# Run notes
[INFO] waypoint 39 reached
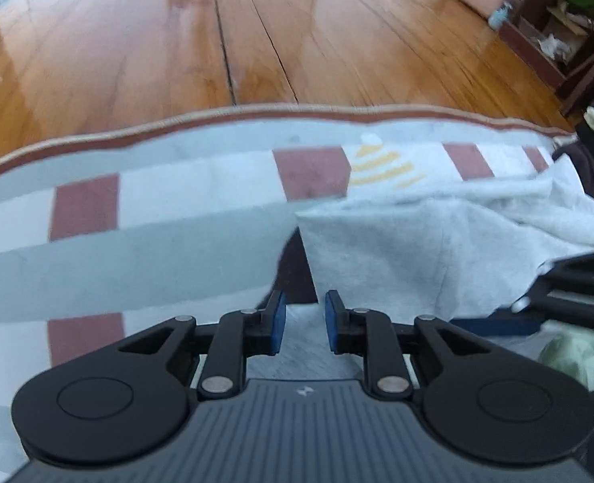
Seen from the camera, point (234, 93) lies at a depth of 33 cm.
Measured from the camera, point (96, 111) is 28 cm away.
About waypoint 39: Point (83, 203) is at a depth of 22 cm.
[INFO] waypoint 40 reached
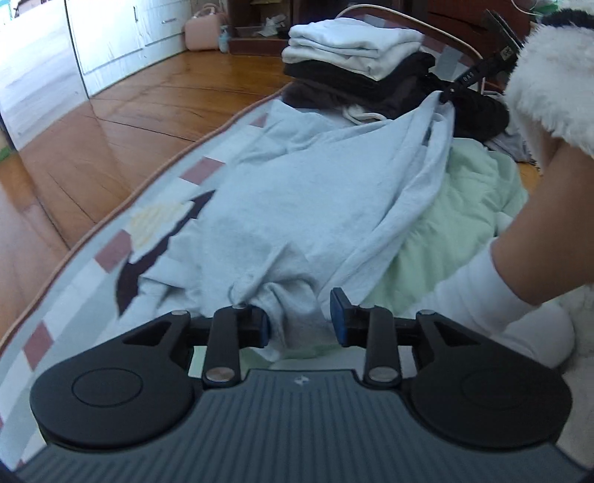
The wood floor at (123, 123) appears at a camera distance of 71 cm.
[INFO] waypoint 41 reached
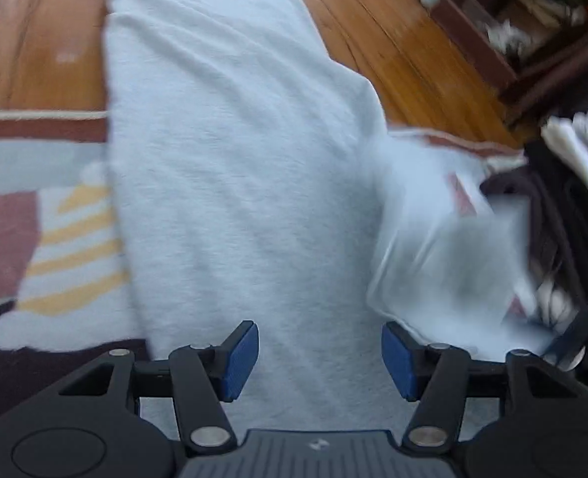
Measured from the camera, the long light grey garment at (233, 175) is 25 cm away.
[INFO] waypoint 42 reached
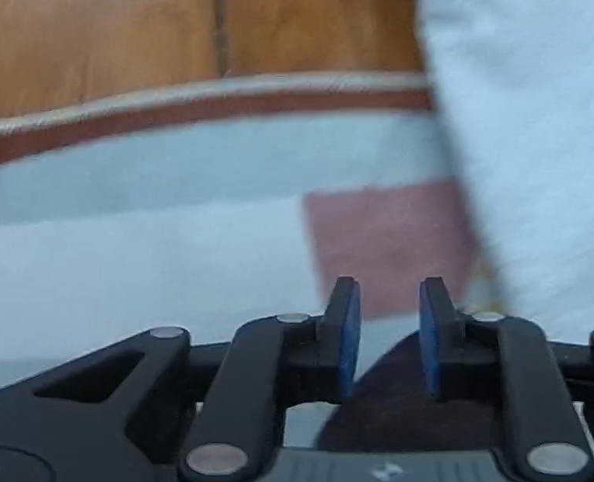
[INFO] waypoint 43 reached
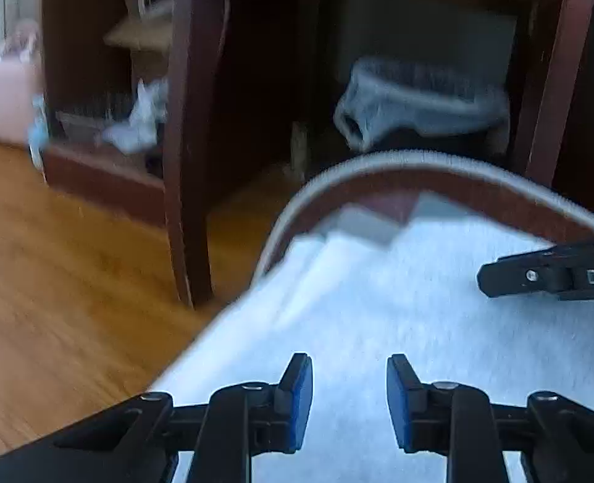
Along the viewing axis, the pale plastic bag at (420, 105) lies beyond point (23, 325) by 14 cm.
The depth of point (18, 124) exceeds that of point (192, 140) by 39 cm.
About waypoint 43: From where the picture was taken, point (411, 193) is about 36 cm away.
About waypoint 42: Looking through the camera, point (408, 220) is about 22 cm away.
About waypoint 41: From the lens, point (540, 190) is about 38 cm away.
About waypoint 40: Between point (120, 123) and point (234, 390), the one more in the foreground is point (234, 390).
